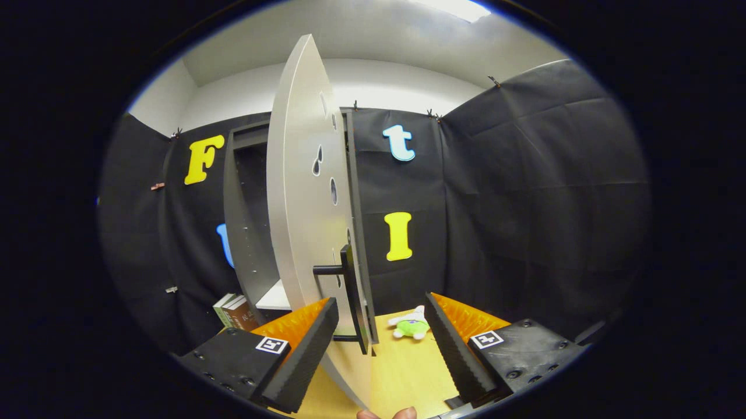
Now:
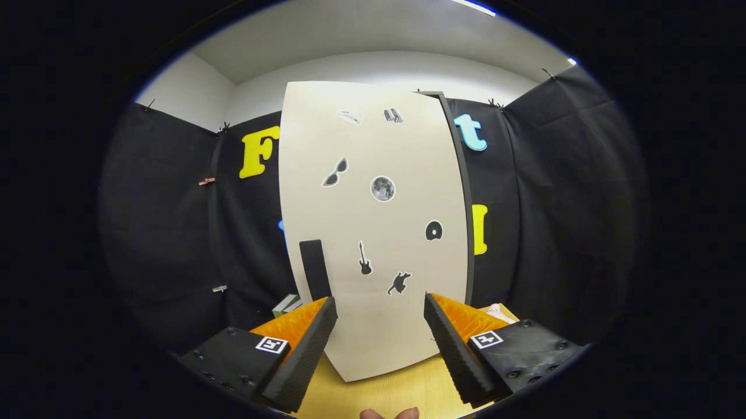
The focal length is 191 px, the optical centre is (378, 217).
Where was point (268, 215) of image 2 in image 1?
[209, 220]
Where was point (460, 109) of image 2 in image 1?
[393, 120]
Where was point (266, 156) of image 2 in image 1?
[208, 164]
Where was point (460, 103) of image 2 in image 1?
[395, 114]
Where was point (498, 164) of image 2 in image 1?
[424, 174]
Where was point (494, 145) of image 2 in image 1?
[423, 155]
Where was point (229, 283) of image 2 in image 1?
[179, 284]
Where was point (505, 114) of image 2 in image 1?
[441, 124]
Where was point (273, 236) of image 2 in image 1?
[212, 240]
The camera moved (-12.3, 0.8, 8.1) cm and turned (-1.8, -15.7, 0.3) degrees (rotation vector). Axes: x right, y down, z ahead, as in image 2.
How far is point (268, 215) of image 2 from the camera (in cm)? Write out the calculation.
Same point in image 1: (209, 220)
Lens distortion: too large to triangulate
Depth ~ 84.1 cm
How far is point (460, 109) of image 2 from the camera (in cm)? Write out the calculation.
Same point in image 1: (393, 120)
Lens distortion: too large to triangulate
Depth ~ 92.6 cm
